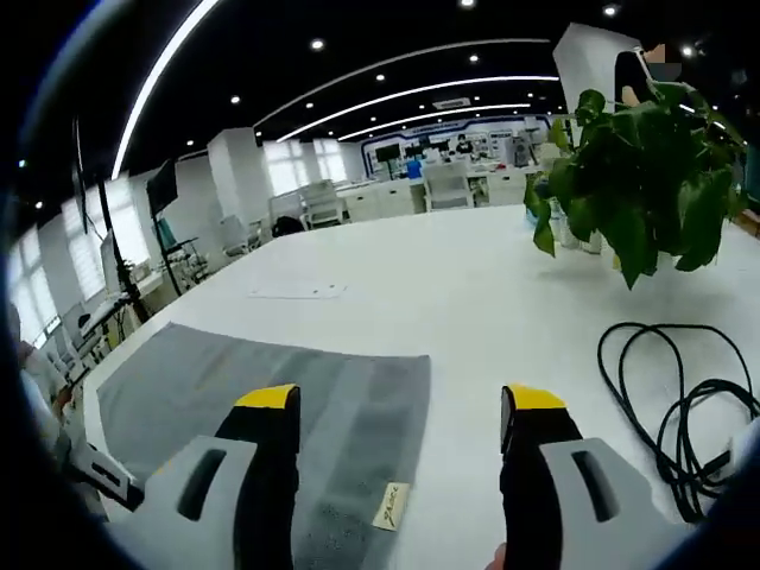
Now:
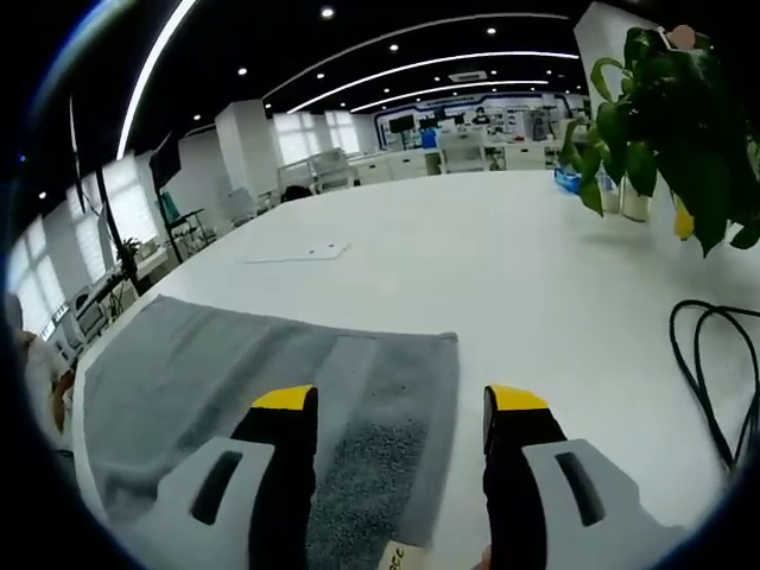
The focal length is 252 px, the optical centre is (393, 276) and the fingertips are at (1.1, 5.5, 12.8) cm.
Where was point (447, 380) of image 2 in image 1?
[421, 394]
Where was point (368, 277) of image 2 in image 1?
[364, 314]
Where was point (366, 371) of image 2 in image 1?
[363, 384]
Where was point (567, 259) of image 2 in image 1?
[524, 293]
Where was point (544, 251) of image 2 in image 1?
[503, 289]
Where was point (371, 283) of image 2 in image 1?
[366, 319]
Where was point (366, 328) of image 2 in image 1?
[364, 353]
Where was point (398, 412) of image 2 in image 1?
[381, 420]
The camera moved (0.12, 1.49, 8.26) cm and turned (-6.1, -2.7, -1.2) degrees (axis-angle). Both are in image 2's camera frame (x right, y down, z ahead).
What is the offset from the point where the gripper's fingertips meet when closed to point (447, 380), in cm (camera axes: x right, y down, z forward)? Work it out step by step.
Same point in image 1: (421, 394)
Lens distortion: too large to triangulate
Estimated depth ≈ 14.8 cm
Right of the camera ≈ 3.5 cm
Down from the camera ≈ 6.7 cm
Offset = (right, down, depth) - fingertips = (3.5, 6.7, 14.8) - (1.1, 5.5, 12.8) = (2.4, 1.2, 2.0) cm
If I closed now, would that point be between the fingertips? no
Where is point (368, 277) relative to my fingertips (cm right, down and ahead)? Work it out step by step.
Same point in image 1: (364, 314)
Lens distortion: small
Corrected for the turn = (364, 314) rotated by (6.1, 2.7, 1.2) degrees = (376, 286)
Parallax in y = 286 - 277 = 9 px, too small to triangulate
Estimated depth ≈ 28.7 cm
Right of the camera = (x - centre x) · depth / focal length = (368 - 393) · 28.7 / 252 = -2.8 cm
Down from the camera = (y - centre y) · depth / focal length = (277 - 276) · 28.7 / 252 = 0.1 cm
Offset = (right, down, depth) - fingertips = (-2.8, 0.1, 28.7) - (1.1, 5.5, 12.8) = (-3.9, -5.4, 15.9) cm
If I closed now, would that point be between the fingertips? no
